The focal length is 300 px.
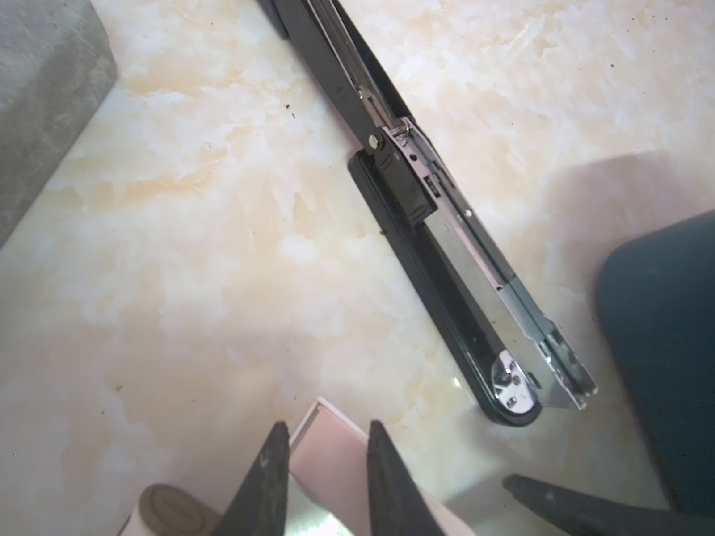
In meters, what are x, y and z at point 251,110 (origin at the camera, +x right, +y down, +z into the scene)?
(-0.055, -0.077, 0.150)

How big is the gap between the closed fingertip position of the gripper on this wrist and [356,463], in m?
0.02

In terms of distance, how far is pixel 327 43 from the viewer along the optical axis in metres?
0.14

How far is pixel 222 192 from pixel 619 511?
0.19 meters

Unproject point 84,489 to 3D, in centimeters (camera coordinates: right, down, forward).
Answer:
(-9.7, 7.4, 9.6)

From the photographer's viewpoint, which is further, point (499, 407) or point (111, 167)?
point (499, 407)

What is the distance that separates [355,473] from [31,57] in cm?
17.0

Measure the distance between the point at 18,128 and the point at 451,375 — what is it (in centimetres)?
19.9

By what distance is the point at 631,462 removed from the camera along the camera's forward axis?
0.18 m

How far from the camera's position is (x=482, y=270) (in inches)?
5.42

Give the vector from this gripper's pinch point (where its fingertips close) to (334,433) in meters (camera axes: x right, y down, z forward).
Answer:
(0.003, 0.004, 0.012)

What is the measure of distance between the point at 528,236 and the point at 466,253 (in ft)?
0.26

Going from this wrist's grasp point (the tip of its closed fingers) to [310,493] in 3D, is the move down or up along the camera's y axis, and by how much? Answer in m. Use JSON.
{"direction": "down", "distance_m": 0.019}

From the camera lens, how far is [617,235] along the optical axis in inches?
8.75

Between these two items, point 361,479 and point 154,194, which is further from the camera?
point 154,194

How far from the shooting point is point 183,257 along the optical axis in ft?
0.41

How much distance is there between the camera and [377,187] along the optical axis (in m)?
0.15

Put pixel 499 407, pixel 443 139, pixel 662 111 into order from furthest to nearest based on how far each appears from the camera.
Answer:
pixel 662 111 → pixel 443 139 → pixel 499 407

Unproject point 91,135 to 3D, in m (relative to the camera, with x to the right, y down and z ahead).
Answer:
(-0.118, -0.055, 0.121)

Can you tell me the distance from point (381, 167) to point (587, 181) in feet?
0.54

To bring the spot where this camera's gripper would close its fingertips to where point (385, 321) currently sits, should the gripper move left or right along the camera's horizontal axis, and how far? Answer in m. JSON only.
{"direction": "right", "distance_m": 0.024}

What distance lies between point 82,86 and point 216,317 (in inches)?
4.07

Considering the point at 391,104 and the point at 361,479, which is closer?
the point at 361,479

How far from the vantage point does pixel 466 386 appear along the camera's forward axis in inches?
6.18

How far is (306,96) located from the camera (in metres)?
0.16

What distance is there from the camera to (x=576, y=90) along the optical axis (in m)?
0.24

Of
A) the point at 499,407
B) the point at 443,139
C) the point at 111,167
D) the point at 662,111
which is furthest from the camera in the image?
the point at 662,111
